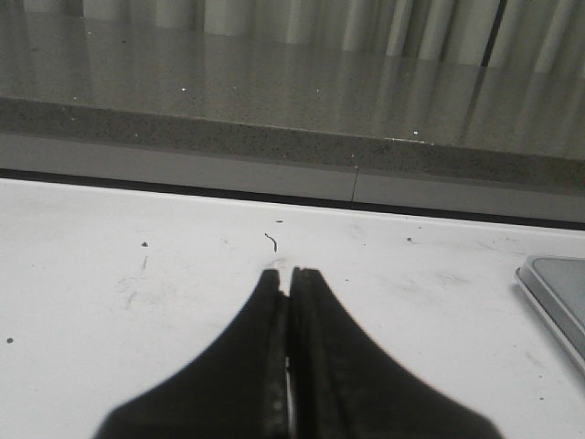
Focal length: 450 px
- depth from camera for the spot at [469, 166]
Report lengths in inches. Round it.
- 21in
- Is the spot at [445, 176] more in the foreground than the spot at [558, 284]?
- no
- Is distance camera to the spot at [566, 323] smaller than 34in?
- yes
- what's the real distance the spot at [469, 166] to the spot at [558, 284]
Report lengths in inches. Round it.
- 7in
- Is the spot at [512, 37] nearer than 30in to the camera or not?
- no
